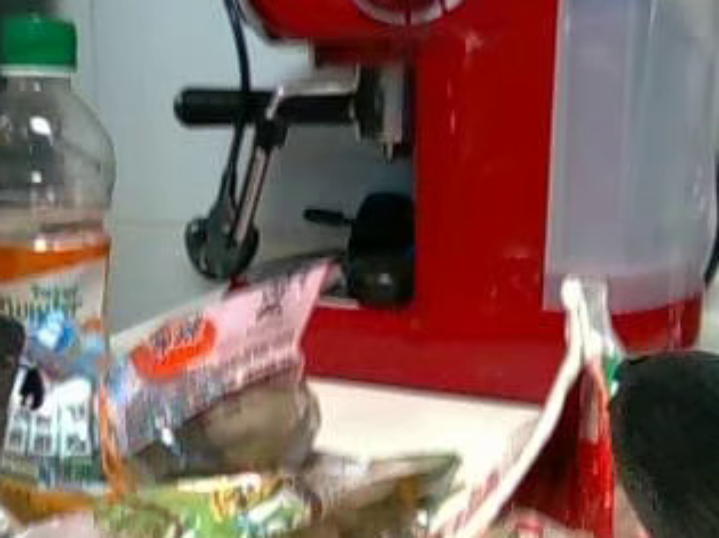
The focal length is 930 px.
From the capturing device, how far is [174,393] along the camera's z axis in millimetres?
248

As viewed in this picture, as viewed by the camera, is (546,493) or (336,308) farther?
(336,308)

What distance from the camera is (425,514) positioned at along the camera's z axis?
25.8 cm

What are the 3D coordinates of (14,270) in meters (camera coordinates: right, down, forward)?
(-0.131, 0.000, 0.339)

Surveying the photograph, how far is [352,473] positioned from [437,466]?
2.6 cm

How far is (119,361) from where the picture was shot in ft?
0.89

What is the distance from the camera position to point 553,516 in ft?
0.67

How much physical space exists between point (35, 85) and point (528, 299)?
0.25 m

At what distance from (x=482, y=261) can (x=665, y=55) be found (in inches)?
5.02

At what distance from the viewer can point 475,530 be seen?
196mm

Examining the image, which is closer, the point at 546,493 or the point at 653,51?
the point at 546,493

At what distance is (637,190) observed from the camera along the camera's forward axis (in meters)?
0.46

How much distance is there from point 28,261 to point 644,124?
0.29 meters

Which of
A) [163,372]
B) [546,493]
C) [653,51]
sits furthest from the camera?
[653,51]

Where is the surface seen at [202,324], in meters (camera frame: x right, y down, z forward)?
(-0.046, 0.016, 0.262)

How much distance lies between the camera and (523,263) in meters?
0.47

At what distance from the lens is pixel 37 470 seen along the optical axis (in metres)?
0.25

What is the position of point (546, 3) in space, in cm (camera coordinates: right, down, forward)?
(8.7, -12.6, 45.4)

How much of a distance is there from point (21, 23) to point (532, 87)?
240 millimetres

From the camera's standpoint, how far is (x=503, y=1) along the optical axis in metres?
0.46

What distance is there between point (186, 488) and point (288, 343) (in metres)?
0.05

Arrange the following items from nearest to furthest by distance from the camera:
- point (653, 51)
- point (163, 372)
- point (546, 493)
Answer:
point (546, 493)
point (163, 372)
point (653, 51)
